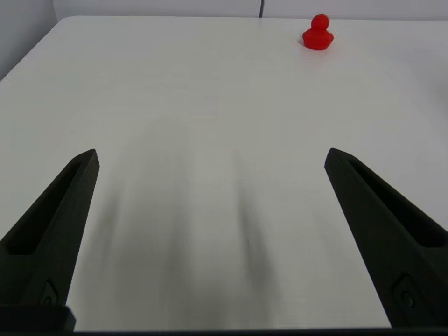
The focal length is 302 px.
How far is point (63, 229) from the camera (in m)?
0.084
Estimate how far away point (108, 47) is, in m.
0.470
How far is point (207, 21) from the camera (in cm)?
55.3
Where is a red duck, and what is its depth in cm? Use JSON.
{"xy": [317, 34], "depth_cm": 45.4}
